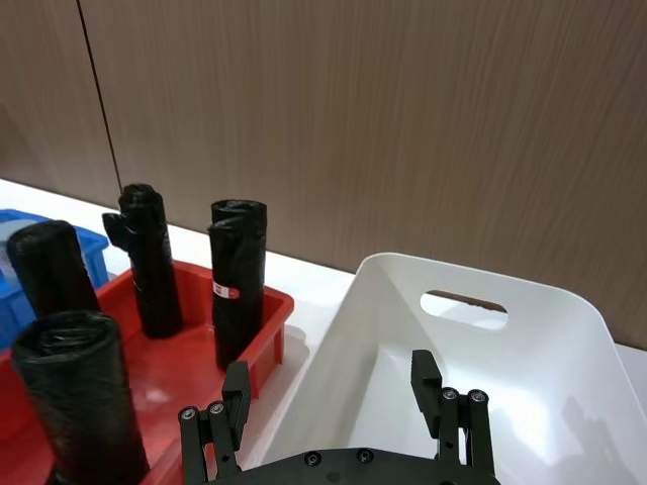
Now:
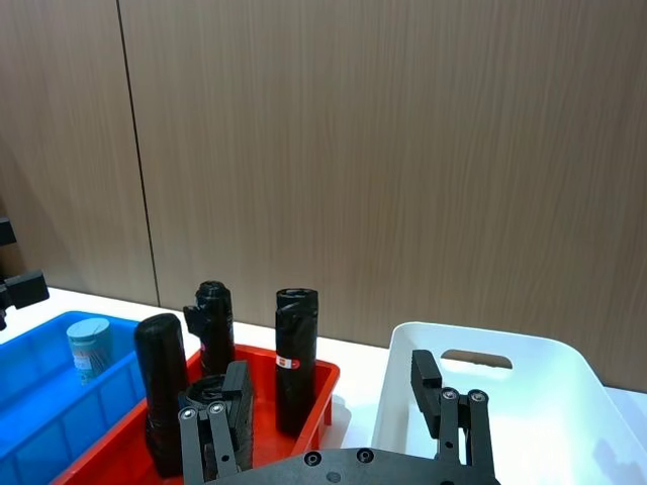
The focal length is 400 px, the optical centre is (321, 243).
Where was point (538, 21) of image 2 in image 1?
out of view
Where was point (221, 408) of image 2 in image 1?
on the gripper
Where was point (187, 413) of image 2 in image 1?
on the gripper
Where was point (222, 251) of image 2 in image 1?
[187, 151]
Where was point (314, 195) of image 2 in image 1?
[291, 84]
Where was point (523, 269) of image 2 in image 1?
[546, 196]
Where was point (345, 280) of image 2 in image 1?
[325, 194]
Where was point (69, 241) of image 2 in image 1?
[25, 131]
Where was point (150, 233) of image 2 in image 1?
[107, 126]
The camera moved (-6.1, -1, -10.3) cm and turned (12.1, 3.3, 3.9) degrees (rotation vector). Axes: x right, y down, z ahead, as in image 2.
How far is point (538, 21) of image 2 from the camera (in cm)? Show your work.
Same point in image 1: out of view, so can't triangulate
Depth by eye ≈ 43.7 cm
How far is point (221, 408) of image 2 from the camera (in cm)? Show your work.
Same point in image 1: it moves with the camera, so can't triangulate
Depth by eye ≈ 13.8 cm
